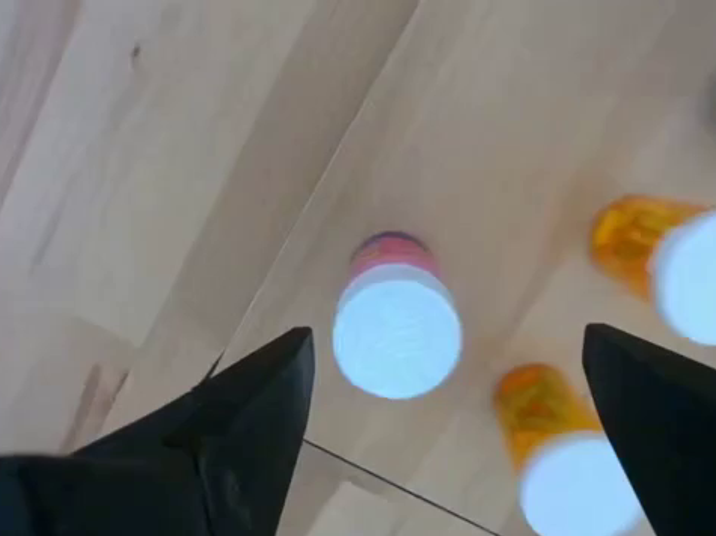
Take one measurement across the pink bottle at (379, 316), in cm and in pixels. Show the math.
Real size ≈ 3.7 cm
Edge pixels: (333, 316), (458, 316)
Apparent size = 458 - 333 = 125 px
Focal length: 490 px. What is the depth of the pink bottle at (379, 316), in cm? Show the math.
Depth = focal length × real size / apparent size = 490 × 3.7 / 125 = 14.5 cm
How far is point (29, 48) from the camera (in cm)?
23.7
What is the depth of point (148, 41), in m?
0.237
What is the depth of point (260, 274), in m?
0.268
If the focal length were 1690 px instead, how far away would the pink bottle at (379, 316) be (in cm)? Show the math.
Depth = focal length × real size / apparent size = 1690 × 3.7 / 125 = 50.0 cm
